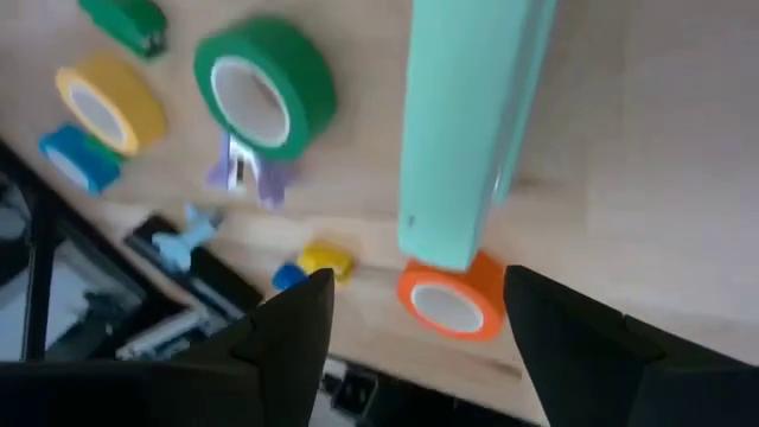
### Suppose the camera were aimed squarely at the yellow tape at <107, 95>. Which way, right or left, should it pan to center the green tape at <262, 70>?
Right.

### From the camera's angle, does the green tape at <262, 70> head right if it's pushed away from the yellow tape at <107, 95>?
Yes.

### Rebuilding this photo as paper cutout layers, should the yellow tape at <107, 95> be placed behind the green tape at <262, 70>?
Yes.

